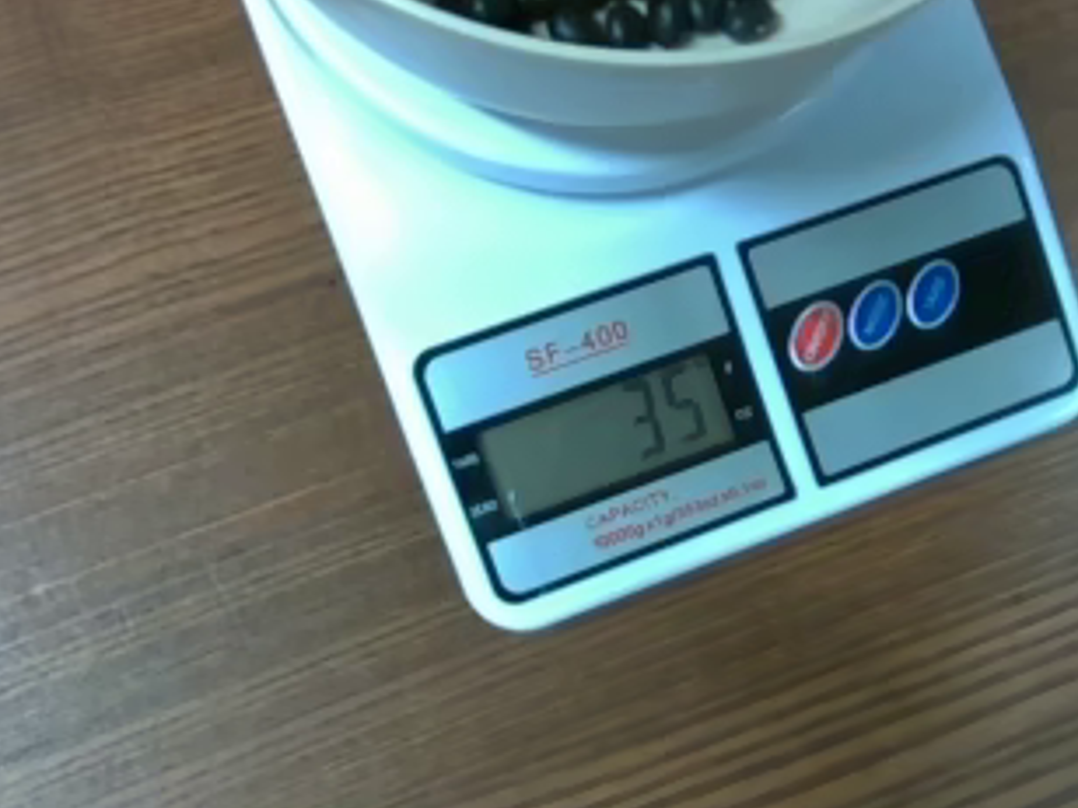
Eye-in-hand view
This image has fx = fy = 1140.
Prompt: Is there more horizontal room between the white scale at (x=715, y=330) and the right edge of the photo than between it and the left edge? Answer in JSON.
Response: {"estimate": "no"}

Prompt: Which side of centre, right or left, is the only one the part of the white scale at (x=715, y=330) is absent from? Answer in JSON.
Response: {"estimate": "left"}

